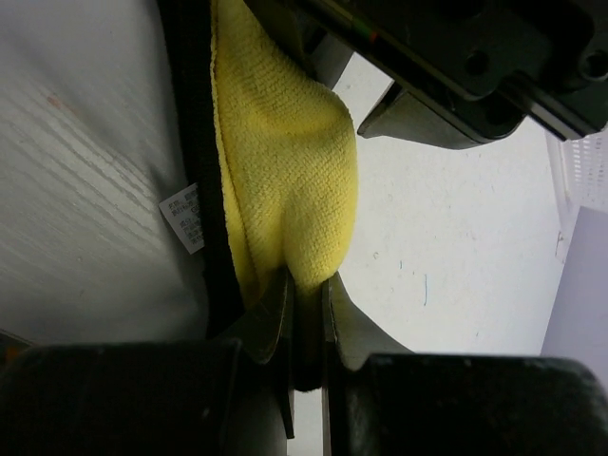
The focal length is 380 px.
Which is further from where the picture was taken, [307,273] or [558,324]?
[558,324]

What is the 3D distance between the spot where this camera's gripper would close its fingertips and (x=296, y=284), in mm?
20

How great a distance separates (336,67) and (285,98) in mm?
28

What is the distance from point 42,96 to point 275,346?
89mm

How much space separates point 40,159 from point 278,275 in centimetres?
7.8

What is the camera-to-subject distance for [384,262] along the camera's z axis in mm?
227

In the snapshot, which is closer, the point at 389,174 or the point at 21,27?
the point at 21,27

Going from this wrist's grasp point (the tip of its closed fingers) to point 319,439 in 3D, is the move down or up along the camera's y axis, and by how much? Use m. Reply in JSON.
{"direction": "down", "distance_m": 0.093}

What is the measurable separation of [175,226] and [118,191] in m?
0.021

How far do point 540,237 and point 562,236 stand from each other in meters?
0.160

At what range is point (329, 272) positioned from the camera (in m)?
0.131

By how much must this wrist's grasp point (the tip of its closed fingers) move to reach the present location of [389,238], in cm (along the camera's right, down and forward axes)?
(4.8, -1.5, 7.9)

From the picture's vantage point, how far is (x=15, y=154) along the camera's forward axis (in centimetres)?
9.5

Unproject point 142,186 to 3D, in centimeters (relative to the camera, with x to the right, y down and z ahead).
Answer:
(-5.4, -1.5, 11.8)

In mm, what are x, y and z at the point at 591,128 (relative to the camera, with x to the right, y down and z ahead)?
(45, -17, 60)

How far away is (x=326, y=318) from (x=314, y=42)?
7.2cm

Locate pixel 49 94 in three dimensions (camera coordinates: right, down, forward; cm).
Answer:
(-7.0, -3.7, 9.8)

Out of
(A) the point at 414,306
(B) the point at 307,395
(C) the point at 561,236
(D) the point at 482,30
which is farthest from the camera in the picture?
(C) the point at 561,236

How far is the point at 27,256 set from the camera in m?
0.099

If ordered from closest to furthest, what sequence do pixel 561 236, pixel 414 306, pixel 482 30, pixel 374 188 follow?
pixel 482 30
pixel 374 188
pixel 414 306
pixel 561 236

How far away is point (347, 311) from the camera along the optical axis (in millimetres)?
100

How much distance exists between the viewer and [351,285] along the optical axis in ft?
0.676

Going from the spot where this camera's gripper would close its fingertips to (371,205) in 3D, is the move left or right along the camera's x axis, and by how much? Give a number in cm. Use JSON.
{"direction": "right", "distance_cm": 3.5}

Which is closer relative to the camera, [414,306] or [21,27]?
[21,27]

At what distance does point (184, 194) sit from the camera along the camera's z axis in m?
0.128

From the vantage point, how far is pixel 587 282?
2.212ft

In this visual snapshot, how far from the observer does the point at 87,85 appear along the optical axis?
10.4 centimetres
